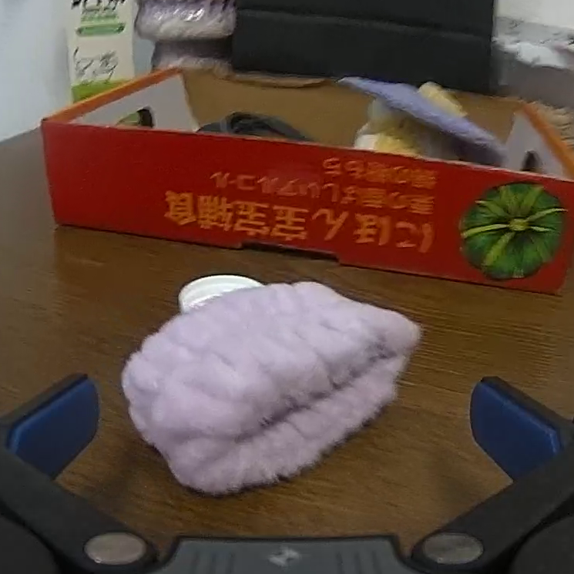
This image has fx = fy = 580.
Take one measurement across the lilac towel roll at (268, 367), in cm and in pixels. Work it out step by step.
Physical size ~ 6.5 cm
Edge pixels: (215, 298), (331, 448)
Size in pixels = sqrt((331 - 215)**2 + (448 - 298)**2) = 190 px
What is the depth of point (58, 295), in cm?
28.4
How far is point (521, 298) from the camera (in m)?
0.302
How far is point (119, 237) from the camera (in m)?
0.347
